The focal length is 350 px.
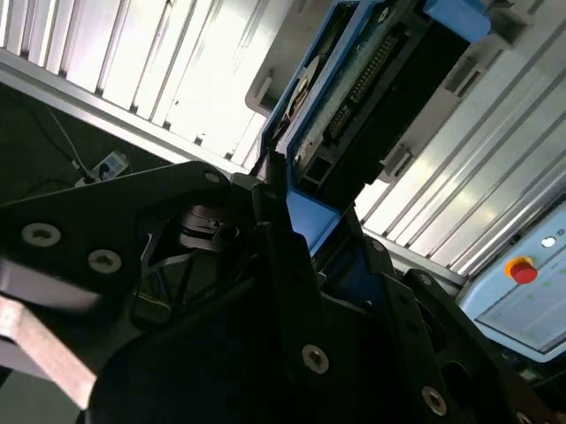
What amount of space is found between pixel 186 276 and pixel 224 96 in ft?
3.45

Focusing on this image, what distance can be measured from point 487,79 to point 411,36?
1.183ft

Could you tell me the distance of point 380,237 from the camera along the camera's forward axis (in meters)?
0.49

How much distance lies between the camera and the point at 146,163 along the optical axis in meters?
1.30

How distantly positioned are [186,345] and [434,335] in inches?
2.98

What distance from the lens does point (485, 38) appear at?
13.88 inches

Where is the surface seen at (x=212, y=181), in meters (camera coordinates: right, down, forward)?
(-0.021, -0.009, 0.106)

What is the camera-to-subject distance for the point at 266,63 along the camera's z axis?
37.2cm

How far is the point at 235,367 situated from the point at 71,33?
1.377ft

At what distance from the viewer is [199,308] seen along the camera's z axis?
0.237 feet

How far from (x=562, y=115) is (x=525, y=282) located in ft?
0.71

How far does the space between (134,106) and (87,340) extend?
39.3 centimetres

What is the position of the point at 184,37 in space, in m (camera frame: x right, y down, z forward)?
(-0.101, -0.180, 0.363)

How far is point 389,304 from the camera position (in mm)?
90

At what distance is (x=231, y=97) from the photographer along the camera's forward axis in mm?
394

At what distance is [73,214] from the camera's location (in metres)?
0.07

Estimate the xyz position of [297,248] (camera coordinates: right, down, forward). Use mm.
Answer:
(4, 10, 90)

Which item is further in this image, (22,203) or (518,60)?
(518,60)

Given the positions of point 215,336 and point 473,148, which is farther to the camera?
point 473,148

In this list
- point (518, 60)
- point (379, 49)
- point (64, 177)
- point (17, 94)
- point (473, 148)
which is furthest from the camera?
point (64, 177)

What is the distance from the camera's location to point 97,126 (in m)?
0.41

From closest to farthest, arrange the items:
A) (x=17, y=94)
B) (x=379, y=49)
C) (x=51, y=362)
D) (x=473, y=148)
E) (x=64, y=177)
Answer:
(x=51, y=362)
(x=379, y=49)
(x=473, y=148)
(x=17, y=94)
(x=64, y=177)
